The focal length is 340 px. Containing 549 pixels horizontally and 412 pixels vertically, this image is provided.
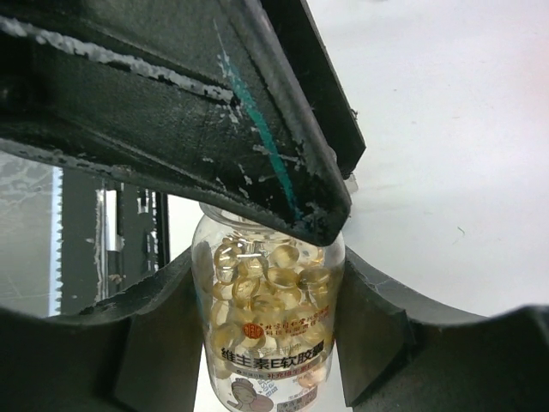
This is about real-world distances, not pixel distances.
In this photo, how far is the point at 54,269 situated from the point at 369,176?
1.187 feet

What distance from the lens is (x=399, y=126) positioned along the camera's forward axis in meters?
0.362

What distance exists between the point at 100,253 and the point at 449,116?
1.341 feet

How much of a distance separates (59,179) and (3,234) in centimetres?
9.0

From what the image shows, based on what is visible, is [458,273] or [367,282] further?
[458,273]

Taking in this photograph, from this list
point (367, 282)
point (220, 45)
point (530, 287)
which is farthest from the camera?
point (530, 287)

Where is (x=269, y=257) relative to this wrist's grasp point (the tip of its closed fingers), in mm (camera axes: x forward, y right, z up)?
(-54, 0, 3)

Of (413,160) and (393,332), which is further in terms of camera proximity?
(413,160)

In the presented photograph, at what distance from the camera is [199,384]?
33.6cm

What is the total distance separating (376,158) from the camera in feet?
1.176

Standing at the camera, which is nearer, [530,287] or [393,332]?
[393,332]

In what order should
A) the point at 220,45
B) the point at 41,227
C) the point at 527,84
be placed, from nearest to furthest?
the point at 220,45 < the point at 527,84 < the point at 41,227

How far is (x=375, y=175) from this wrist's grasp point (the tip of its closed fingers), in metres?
0.238

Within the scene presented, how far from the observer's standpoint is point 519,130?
13.66 inches

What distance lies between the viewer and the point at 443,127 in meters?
0.356

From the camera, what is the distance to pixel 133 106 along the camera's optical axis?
2.71 inches

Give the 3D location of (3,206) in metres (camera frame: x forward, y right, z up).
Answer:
(0.393, -0.321, 0.001)

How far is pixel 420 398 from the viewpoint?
6.2 cm

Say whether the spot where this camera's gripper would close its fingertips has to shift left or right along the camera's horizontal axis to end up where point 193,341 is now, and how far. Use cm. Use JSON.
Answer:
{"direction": "left", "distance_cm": 2.5}

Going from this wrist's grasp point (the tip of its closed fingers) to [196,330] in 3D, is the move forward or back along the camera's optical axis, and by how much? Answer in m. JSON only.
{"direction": "back", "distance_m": 0.035}

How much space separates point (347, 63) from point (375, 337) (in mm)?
368

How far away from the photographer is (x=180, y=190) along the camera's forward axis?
0.240ft

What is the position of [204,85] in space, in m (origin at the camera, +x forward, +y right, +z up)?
(0.064, -0.013, 0.023)

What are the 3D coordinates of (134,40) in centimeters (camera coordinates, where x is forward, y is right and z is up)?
(6.3, -2.7, 3.1)

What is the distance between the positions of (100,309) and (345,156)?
77 millimetres

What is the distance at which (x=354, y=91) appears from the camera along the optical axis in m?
0.376
